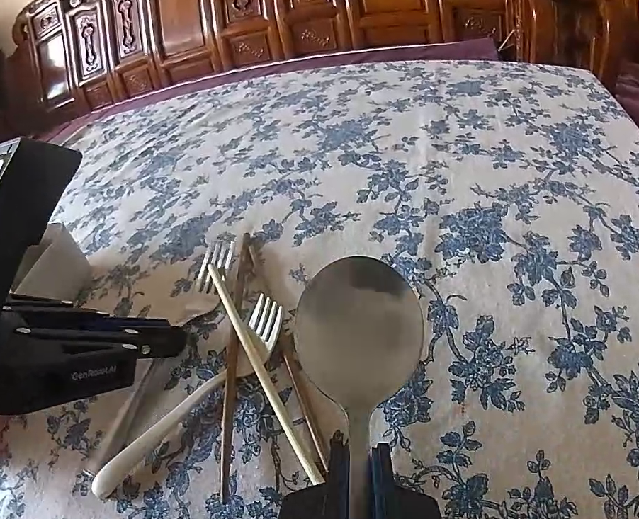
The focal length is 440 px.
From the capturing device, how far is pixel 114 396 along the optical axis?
244 millimetres

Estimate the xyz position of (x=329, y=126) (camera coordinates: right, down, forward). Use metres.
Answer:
(0.009, -0.149, 0.472)

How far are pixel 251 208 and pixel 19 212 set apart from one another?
0.241m

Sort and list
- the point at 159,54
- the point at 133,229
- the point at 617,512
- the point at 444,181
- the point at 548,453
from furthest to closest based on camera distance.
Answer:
the point at 159,54 → the point at 133,229 → the point at 444,181 → the point at 548,453 → the point at 617,512

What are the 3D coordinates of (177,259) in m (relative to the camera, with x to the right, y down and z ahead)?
(-0.113, -0.003, 0.338)

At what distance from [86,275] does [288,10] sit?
1181 mm

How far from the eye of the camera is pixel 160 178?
1.533 feet

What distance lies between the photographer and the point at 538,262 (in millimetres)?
252

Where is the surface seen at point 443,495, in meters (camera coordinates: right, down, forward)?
(0.052, 0.099, 0.160)

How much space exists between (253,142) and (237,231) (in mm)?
174

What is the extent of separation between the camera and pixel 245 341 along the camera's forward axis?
0.786 ft

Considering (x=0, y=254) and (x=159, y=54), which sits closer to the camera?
(x=0, y=254)

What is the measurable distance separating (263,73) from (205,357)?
3.625 feet

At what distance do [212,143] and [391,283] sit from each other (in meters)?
0.418

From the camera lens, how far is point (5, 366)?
125 millimetres

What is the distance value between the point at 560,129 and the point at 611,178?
10.0 cm

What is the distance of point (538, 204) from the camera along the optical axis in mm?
299

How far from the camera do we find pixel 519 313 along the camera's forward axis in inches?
8.87

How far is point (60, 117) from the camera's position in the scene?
1.658 metres

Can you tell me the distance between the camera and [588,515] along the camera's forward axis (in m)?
0.134

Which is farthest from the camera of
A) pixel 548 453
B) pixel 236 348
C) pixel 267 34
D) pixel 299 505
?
pixel 267 34

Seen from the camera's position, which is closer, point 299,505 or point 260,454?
point 299,505
